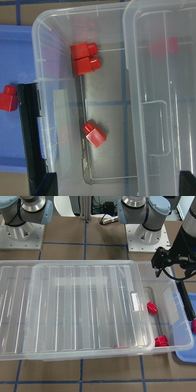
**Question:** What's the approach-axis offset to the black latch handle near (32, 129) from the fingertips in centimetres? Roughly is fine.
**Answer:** around 15 centimeters

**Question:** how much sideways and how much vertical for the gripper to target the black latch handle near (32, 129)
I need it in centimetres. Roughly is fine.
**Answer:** left by 12 centimeters / up by 0 centimeters

